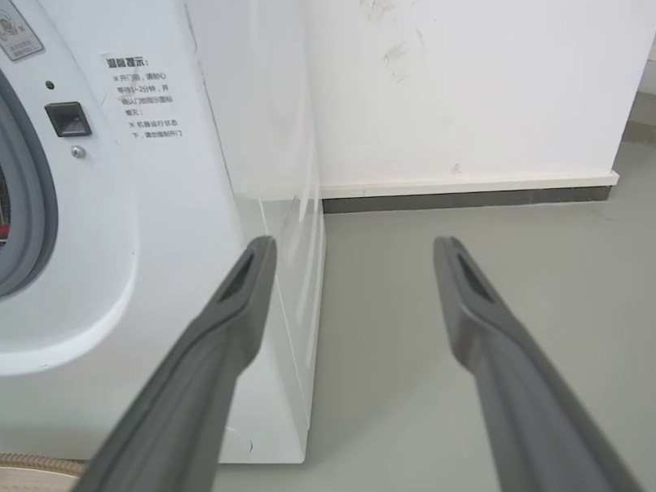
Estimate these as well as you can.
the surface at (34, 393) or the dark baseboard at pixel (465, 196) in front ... The surface at (34, 393)
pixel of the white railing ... White railing not visible
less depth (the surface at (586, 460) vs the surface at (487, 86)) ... The surface at (586, 460)
